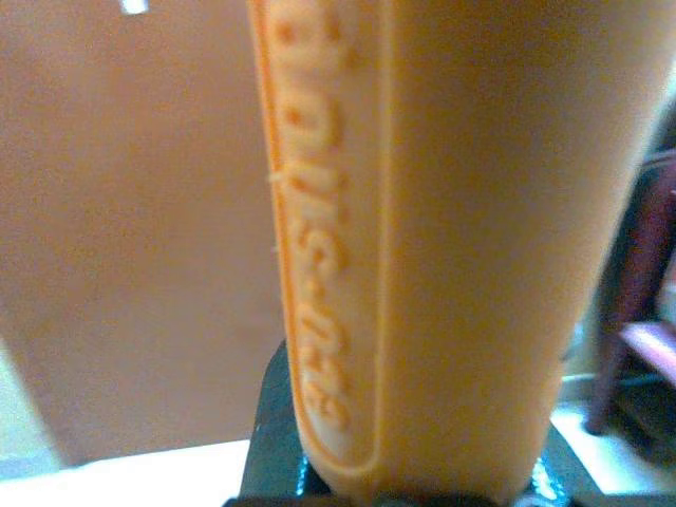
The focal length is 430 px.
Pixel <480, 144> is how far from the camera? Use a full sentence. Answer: The estimated depth of pixel <480, 144> from the camera is 45 mm.
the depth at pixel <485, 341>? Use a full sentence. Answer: The range from the camera to pixel <485, 341> is 55 mm.
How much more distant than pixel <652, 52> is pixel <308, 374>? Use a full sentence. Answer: From the camera, pixel <308, 374> is more distant than pixel <652, 52> by 25 mm.
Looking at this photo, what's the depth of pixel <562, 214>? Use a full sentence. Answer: Relative to the camera, pixel <562, 214> sits at a depth of 49 mm.
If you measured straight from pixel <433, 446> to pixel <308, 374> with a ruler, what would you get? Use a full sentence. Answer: A string stretched from pixel <433, 446> to pixel <308, 374> would measure 21 mm.
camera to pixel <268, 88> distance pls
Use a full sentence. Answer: Judging by eye, pixel <268, 88> is 55 mm from the camera.
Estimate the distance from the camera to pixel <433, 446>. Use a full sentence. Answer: In camera coordinates, pixel <433, 446> has a depth of 62 mm.
